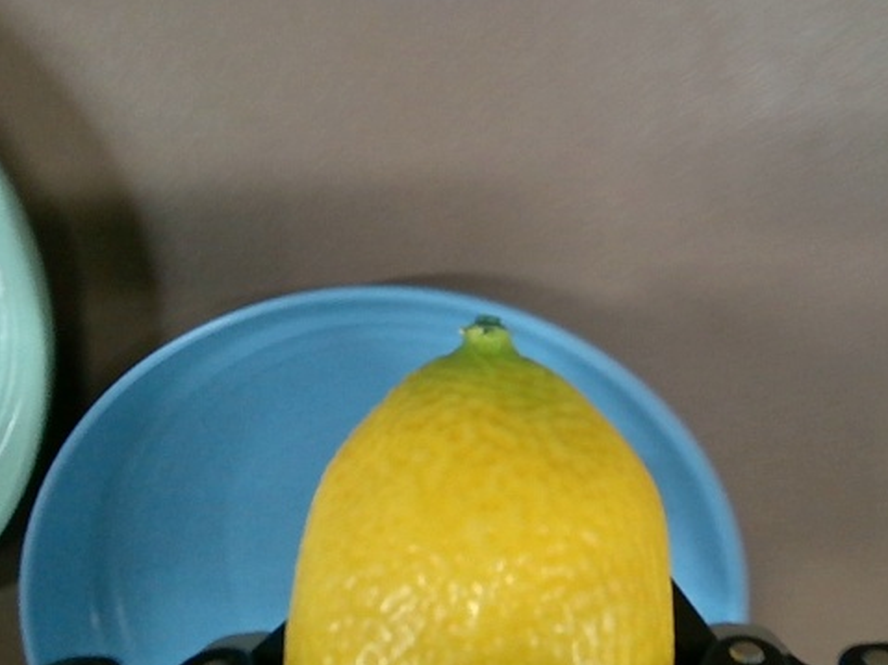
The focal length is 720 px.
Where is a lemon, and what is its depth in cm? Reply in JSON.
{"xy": [484, 552], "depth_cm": 9.5}
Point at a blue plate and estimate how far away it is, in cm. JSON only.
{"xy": [143, 514], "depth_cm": 19.6}
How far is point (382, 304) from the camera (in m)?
0.180
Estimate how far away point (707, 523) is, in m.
0.200
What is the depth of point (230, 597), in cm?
21.0
